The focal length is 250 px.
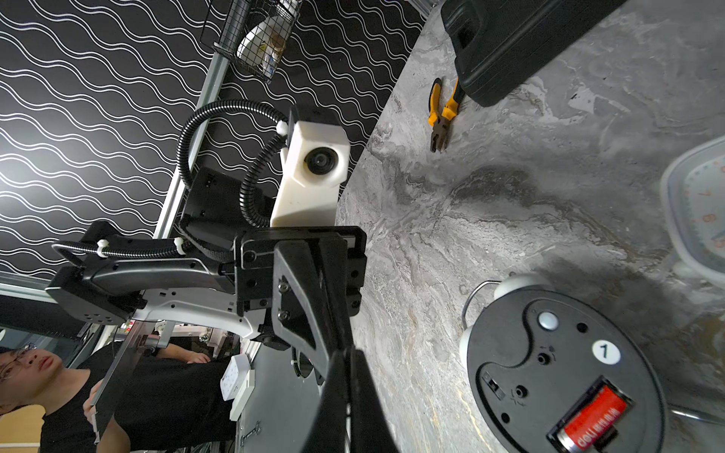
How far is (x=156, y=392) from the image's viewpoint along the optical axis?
1.098 metres

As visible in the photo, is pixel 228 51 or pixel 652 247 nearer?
pixel 652 247

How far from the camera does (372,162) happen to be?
0.642 metres

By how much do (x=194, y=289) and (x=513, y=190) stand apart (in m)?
0.486

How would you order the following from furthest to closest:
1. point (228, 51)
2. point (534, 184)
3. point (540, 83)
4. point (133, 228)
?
1. point (133, 228)
2. point (228, 51)
3. point (540, 83)
4. point (534, 184)

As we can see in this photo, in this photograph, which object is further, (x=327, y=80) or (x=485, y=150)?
(x=327, y=80)

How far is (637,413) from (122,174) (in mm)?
866

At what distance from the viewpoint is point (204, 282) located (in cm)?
32.0

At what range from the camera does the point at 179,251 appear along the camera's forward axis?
299 mm

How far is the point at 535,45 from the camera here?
30.4cm

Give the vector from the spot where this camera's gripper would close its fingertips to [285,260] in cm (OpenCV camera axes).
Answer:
(-4.4, -2.7, 7.1)

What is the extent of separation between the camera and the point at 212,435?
3.737 ft

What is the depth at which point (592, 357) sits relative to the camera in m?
0.169

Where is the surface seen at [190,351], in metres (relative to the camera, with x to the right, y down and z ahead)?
(-0.878, 0.661, 1.385)

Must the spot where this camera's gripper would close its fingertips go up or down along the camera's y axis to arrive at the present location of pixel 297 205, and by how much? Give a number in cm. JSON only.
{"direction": "up", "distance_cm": 6.1}

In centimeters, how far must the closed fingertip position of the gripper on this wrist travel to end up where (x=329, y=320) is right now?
4.5

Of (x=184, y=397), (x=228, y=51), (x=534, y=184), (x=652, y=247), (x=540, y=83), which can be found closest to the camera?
(x=652, y=247)

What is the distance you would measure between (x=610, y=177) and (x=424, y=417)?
30.9cm

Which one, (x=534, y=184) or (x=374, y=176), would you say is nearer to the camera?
(x=534, y=184)

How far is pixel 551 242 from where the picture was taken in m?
0.254

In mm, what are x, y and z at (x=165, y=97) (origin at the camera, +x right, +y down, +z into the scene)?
(-426, -264, 579)

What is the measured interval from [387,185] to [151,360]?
145.8cm

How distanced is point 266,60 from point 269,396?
0.782m

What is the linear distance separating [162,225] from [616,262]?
0.824 m

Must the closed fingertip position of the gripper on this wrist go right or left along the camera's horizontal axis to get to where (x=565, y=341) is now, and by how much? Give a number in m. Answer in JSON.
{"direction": "right", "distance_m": 0.154}

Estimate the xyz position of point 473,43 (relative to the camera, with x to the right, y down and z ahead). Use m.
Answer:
(0.171, -0.232, 0.353)

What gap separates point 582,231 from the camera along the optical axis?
0.777 feet
